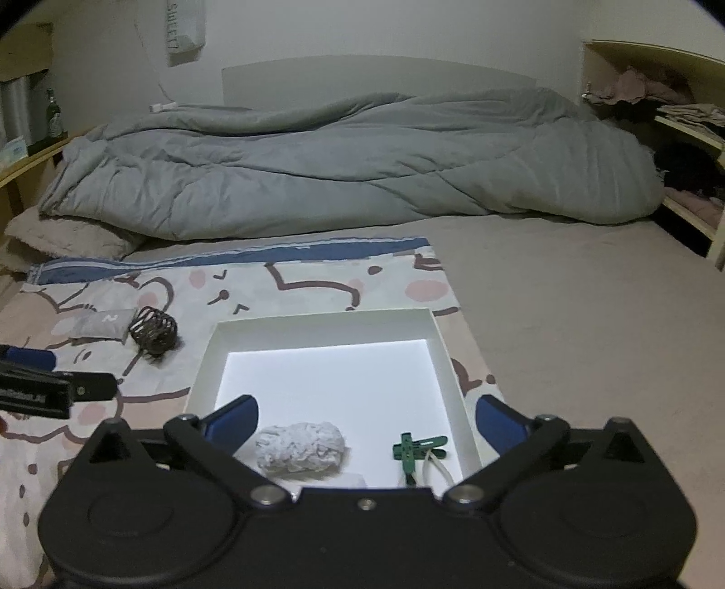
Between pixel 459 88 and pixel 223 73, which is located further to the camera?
pixel 459 88

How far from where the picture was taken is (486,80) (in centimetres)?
96.8

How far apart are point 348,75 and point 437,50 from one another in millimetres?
330

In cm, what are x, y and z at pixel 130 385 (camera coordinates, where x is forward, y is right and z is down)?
(36.5, -32.4, 9.6)

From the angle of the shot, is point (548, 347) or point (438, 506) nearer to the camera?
point (438, 506)

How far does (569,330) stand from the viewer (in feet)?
1.48

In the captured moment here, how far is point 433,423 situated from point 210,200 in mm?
641

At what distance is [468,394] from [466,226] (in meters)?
0.48

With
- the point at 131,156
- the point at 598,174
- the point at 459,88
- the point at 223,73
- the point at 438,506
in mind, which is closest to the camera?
the point at 438,506

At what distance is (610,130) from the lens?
75.5 cm

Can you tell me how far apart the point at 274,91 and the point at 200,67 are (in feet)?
1.02

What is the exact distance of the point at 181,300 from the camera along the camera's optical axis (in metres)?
0.48

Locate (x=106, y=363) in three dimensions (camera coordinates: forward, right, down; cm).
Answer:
(39.0, -39.6, 7.4)

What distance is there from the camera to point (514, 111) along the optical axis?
85.3 cm

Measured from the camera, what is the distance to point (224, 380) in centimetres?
38.1

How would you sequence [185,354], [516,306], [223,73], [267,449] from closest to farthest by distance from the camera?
1. [267,449]
2. [185,354]
3. [516,306]
4. [223,73]

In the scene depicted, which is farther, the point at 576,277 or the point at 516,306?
the point at 576,277

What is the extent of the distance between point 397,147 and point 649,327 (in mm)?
640

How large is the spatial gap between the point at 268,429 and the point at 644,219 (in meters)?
1.16

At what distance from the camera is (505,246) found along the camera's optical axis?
0.64 meters

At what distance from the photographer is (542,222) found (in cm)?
73.9

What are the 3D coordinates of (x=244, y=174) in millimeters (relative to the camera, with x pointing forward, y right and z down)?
(685, -285, -320)

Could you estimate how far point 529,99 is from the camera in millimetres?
850
